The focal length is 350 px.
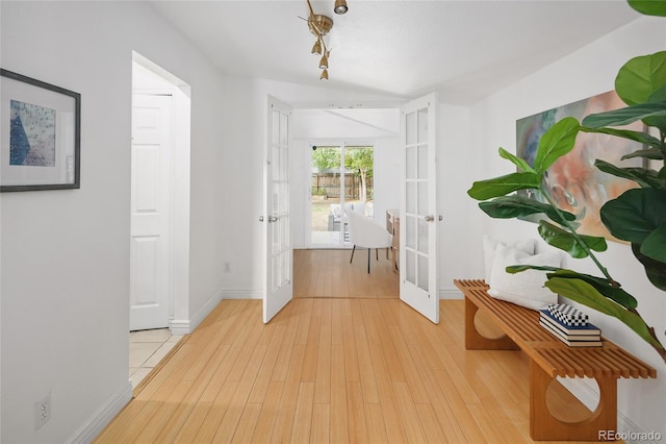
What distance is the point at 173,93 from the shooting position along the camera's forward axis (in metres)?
2.98

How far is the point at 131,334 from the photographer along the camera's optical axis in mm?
3027

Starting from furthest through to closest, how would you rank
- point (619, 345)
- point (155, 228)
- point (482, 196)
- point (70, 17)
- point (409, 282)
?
1. point (409, 282)
2. point (155, 228)
3. point (619, 345)
4. point (70, 17)
5. point (482, 196)

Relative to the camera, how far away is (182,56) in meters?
2.80

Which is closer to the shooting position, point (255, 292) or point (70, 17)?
point (70, 17)

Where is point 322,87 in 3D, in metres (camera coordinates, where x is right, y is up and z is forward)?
(-0.12, 1.45, 3.79)

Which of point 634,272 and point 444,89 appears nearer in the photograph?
point 634,272

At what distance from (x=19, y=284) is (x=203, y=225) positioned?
2039 millimetres

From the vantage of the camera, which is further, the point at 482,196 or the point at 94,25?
the point at 94,25

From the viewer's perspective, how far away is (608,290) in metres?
1.16

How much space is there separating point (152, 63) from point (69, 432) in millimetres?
2171

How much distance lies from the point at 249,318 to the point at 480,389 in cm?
209

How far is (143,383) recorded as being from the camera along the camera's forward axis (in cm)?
224

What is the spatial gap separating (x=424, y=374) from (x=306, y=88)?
9.93 ft

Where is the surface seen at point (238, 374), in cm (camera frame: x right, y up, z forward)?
(-63, -102, 235)

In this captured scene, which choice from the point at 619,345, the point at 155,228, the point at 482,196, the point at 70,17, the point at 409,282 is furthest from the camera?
the point at 409,282

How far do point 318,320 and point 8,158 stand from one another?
8.38 feet

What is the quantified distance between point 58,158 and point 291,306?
101 inches

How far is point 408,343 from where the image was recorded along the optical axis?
111 inches

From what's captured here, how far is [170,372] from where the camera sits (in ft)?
7.79

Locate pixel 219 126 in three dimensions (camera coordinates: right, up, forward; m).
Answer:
(-1.22, 1.02, 3.76)

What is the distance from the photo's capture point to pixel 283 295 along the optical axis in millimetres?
3660

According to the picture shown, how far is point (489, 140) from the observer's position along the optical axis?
349cm
